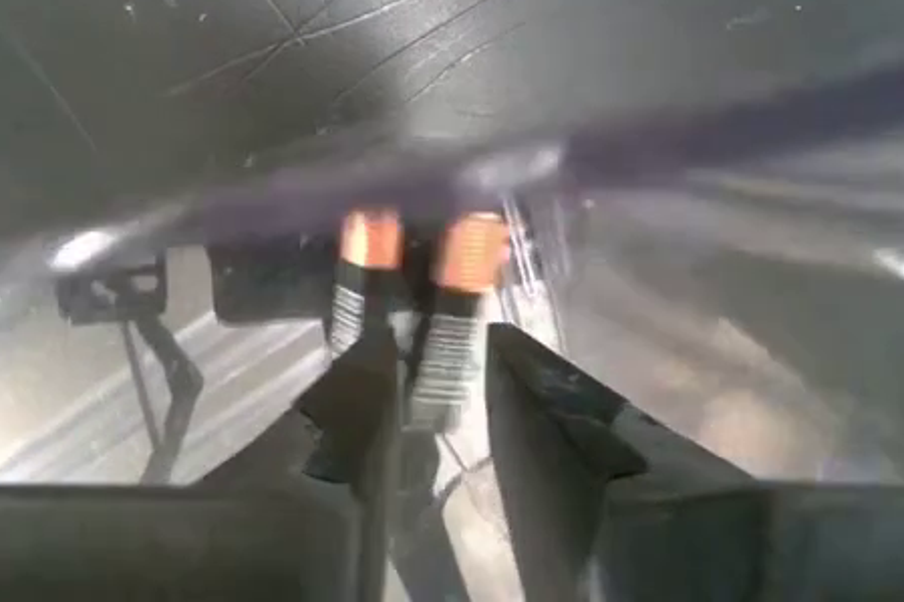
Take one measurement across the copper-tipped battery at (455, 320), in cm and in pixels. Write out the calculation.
Real span: about 4.7 cm
Edge pixels: (430, 429), (482, 211)
Span in pixels = sqrt((482 - 430)^2 + (429 - 211)^2) = 224 px
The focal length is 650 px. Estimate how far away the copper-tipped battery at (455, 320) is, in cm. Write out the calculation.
Distance = focal length * real span / span in pixels = 650 * 4.7 / 224 = 13.6 cm
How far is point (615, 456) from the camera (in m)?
0.063
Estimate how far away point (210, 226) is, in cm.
13.1
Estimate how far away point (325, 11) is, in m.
0.120
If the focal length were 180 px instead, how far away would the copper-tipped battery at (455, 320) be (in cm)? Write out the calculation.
Distance = focal length * real span / span in pixels = 180 * 4.7 / 224 = 3.8 cm
